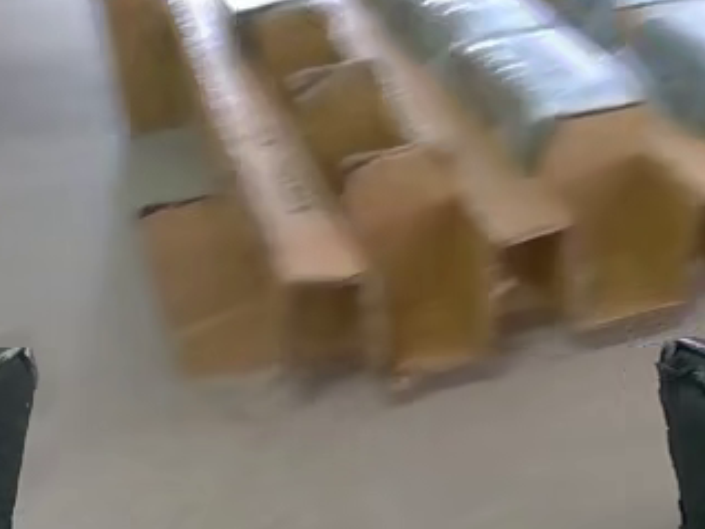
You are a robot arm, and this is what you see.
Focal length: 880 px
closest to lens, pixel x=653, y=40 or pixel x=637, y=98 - pixel x=637, y=98
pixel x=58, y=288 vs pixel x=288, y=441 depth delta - 0.04 meters
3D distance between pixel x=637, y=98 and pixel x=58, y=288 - 0.15 meters
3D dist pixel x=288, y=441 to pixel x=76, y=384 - 0.05 meters
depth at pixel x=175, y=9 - 0.28 meters
